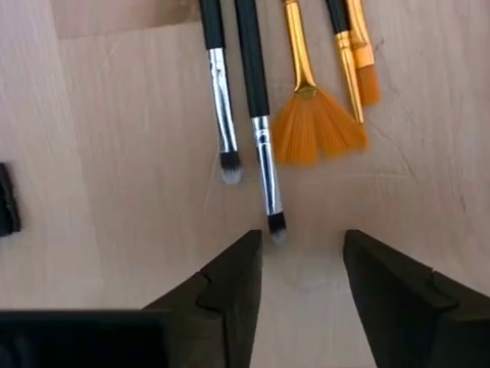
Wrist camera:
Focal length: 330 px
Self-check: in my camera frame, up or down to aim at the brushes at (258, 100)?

Up.

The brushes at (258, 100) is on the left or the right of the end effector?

Left.

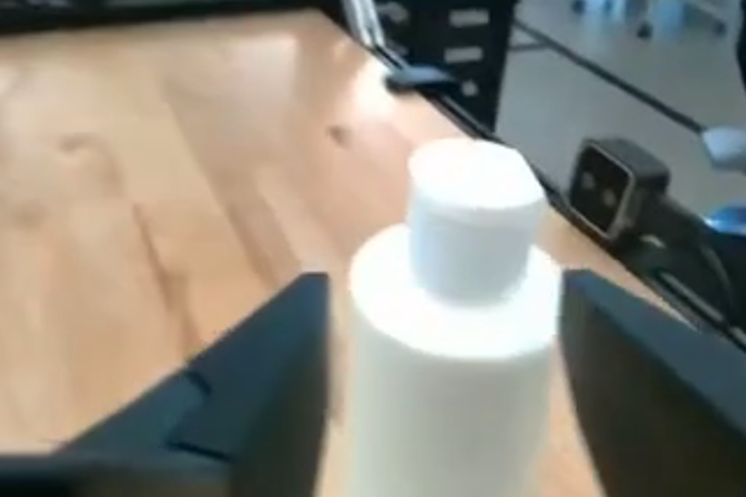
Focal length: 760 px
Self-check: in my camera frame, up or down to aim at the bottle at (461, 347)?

Down.

